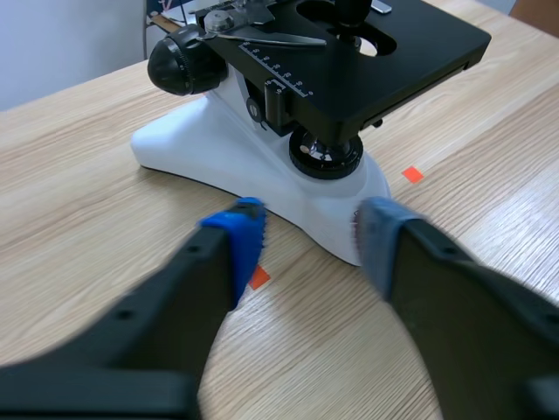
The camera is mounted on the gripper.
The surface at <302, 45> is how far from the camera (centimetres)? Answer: 20 cm
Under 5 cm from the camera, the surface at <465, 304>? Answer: no
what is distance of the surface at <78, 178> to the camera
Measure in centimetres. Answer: 39 cm
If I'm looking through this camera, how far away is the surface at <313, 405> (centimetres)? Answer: 26 cm
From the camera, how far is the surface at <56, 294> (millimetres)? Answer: 308 mm
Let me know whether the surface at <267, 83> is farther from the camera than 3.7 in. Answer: yes
